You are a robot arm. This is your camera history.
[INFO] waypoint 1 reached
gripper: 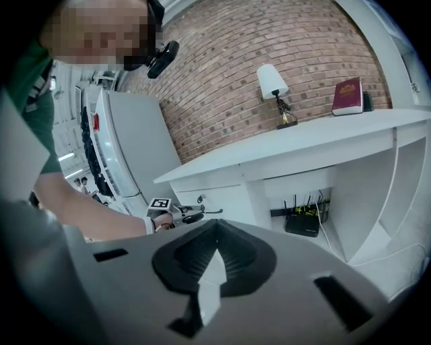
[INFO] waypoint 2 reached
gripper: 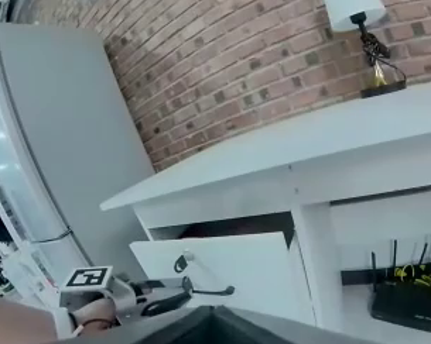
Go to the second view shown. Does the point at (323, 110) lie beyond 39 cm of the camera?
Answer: yep
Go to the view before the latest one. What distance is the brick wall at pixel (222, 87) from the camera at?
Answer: It's roughly 63.9 cm from the lens.
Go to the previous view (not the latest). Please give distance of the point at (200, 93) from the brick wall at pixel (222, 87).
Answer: The distance is about 19.6 cm.
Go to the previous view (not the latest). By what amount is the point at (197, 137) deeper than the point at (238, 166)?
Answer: The point at (197, 137) is 63.2 cm farther back.
